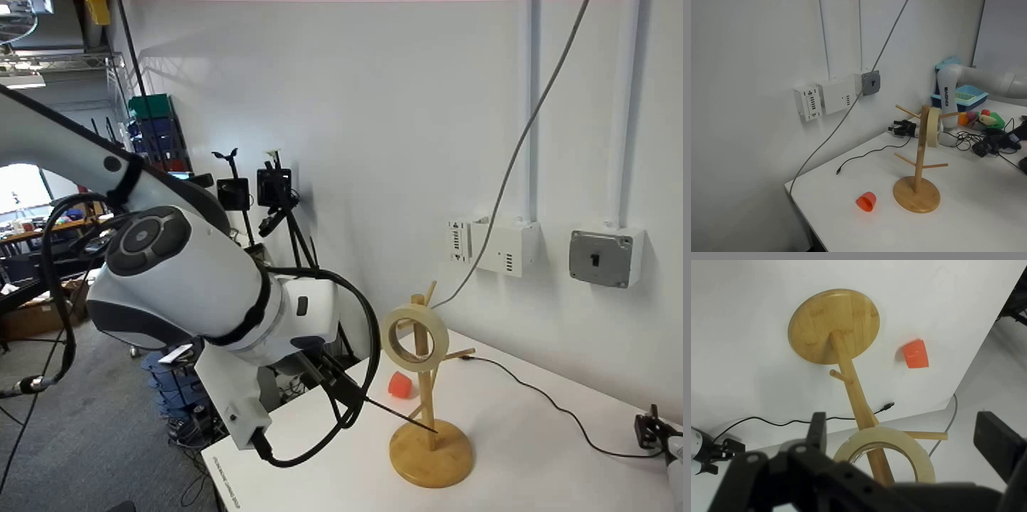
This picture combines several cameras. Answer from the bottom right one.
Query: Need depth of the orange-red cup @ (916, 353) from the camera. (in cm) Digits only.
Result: 56.6
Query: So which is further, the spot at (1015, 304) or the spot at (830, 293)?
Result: spot at (1015, 304)
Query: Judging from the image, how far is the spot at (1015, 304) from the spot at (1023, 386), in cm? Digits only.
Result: 30.4
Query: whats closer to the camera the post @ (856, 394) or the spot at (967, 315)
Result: post @ (856, 394)
